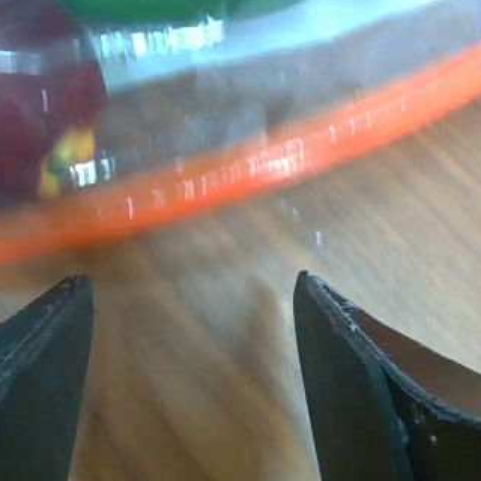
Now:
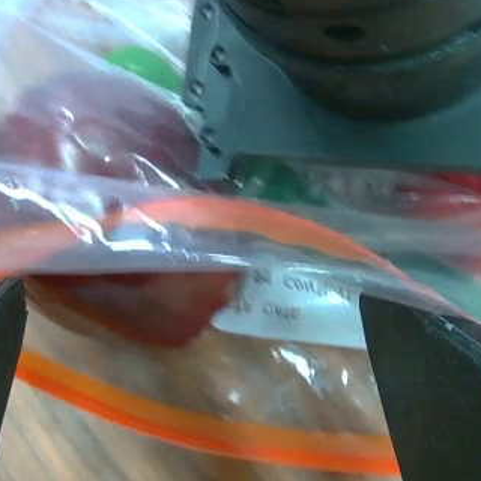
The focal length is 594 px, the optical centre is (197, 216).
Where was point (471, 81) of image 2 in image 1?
out of view
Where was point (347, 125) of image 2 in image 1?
out of view
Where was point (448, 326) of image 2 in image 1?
on the gripper
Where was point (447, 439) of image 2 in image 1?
on the gripper
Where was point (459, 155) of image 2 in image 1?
out of view
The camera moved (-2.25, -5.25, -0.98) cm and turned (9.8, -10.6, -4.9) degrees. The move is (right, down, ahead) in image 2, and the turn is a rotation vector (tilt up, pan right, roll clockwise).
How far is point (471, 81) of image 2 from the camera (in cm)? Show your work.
Same point in image 1: out of view, so can't triangulate
Depth by eye ≈ 10.5 cm
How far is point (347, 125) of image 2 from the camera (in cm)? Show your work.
Same point in image 1: out of view, so can't triangulate
Depth by eye ≈ 12.4 cm
